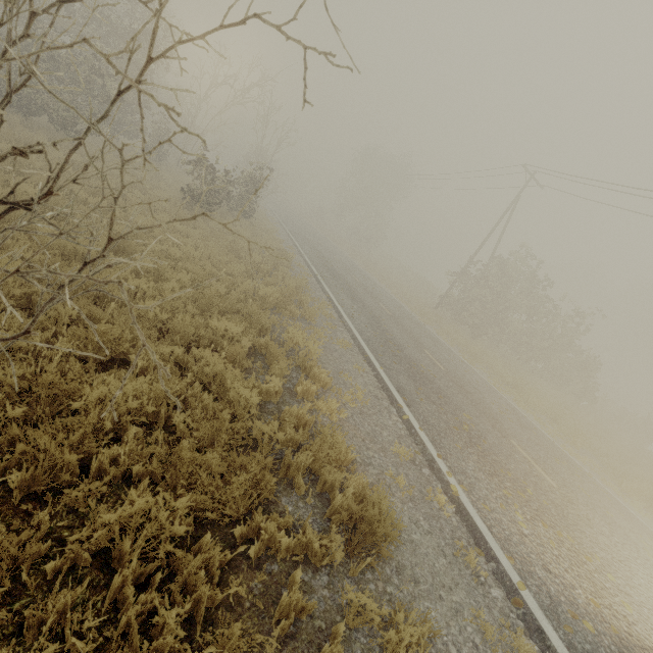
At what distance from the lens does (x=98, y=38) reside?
1.79 meters

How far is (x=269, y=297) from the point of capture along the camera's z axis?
30.4ft

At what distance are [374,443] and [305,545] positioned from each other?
287 cm

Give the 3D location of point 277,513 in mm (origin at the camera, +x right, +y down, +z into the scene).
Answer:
(-598, 2264, 3947)

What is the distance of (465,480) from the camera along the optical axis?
20.5 feet

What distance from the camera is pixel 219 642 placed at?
2617 millimetres

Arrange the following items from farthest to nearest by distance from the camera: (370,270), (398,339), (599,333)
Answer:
1. (599,333)
2. (370,270)
3. (398,339)

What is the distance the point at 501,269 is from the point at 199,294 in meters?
23.2

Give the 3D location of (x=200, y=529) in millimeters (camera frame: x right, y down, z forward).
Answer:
(-1352, 2174, 3504)

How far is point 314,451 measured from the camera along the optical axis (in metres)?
4.71

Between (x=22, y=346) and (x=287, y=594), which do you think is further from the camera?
(x=22, y=346)

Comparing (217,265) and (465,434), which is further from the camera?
(217,265)

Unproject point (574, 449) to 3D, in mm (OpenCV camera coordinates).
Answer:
(9417, 4660, 12375)

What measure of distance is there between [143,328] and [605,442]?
781 inches

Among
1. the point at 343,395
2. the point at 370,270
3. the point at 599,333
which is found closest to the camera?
the point at 343,395

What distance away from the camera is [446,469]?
20.6 ft

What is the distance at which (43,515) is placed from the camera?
2.89 metres

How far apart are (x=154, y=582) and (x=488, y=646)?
146 inches

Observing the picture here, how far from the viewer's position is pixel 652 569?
256 inches

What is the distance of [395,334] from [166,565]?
11303 mm

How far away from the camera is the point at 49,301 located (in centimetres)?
268

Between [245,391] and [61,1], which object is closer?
[61,1]
